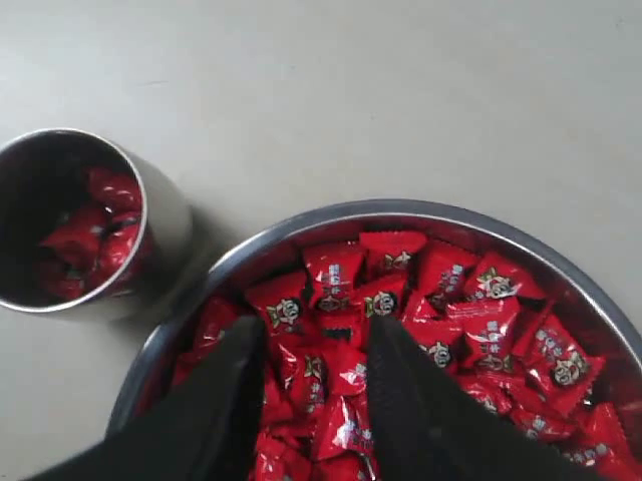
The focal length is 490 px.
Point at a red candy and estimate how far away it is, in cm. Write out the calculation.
Location: (391, 250)
Edge pixels: (368, 255), (426, 241)
Apparent size = √((426 − 368)² + (255 − 241)²) = 60 px
Actual size ≈ 2.7 cm
Distance = focal length × actual size / apparent size = 490 × 2.7 / 60 = 22.1 cm
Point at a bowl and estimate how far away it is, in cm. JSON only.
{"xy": [598, 325], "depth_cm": 20.9}
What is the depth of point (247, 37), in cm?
26.6
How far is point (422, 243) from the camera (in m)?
0.218
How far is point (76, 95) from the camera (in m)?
0.260
